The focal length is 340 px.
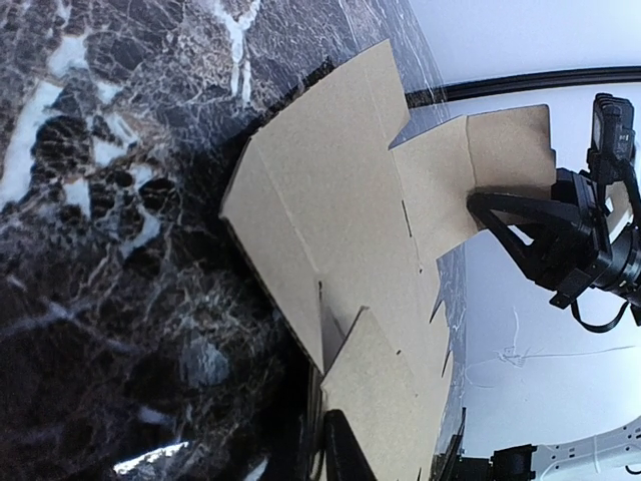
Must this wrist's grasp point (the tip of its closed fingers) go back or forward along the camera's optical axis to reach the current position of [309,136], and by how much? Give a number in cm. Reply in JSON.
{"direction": "forward", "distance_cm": 3.8}

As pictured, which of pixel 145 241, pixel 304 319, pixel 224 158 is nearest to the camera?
pixel 145 241

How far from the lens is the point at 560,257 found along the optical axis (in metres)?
0.198

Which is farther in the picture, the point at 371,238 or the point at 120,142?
the point at 371,238

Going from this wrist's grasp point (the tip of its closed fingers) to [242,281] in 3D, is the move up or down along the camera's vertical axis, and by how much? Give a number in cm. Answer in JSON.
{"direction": "up", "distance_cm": 4.3}

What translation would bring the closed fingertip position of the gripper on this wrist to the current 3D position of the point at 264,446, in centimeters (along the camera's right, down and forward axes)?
(-1.7, 1.0, 0.1)

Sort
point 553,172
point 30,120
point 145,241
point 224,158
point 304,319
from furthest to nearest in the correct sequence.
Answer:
point 553,172
point 304,319
point 224,158
point 145,241
point 30,120

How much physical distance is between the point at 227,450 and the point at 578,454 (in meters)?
0.527

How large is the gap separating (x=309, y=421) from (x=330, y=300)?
57 millimetres

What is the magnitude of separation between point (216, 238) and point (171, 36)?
5.5 centimetres

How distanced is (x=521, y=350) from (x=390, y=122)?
0.623m

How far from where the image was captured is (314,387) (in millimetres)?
97

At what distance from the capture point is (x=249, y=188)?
95mm

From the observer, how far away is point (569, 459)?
1.062 ft

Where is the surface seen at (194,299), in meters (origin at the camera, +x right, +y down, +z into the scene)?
(-0.028, 0.014, 0.078)

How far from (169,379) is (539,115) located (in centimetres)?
25.8

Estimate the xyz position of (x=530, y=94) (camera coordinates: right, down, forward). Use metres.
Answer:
(0.515, -0.347, 0.647)

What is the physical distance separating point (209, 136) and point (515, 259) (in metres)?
0.234

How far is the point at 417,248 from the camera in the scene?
0.826ft

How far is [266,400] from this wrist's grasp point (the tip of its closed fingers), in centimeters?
1.8

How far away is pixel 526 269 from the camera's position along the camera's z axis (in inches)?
8.76

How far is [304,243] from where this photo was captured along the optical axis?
0.123 m

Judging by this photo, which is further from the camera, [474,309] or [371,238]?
[474,309]

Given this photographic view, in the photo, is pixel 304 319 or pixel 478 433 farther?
pixel 478 433

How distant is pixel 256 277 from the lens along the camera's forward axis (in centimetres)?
9.3

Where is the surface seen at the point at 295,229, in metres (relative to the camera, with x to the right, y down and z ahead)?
(-0.005, -0.004, 0.117)

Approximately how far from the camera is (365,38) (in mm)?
207
